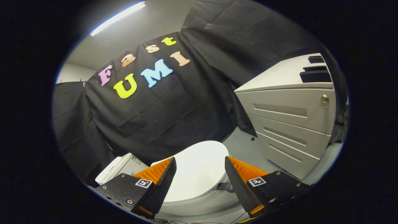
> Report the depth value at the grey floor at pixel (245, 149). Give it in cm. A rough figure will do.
74 cm.
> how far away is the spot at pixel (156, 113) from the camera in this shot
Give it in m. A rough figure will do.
1.06 m.
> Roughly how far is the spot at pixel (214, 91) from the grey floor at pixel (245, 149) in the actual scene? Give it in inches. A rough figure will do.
33 in.
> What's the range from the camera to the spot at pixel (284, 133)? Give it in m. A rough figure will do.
0.24 m.
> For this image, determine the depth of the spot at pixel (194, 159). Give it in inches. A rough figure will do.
13 in.
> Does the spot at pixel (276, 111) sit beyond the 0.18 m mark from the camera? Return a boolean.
True
